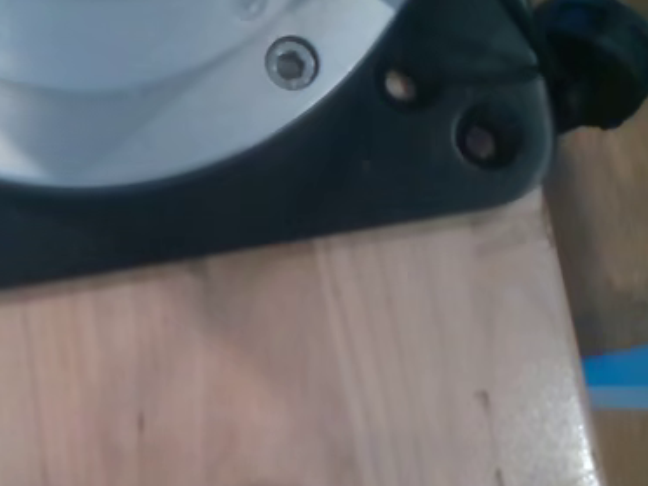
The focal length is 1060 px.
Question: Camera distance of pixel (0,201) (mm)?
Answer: 161 millimetres

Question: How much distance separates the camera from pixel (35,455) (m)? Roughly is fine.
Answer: 0.17 metres

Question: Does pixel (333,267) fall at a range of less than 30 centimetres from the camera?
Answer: yes

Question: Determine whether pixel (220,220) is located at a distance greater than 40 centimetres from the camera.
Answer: no

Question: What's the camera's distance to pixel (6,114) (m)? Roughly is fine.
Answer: 0.14 metres

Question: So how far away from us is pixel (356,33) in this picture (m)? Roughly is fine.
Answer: 0.17 metres

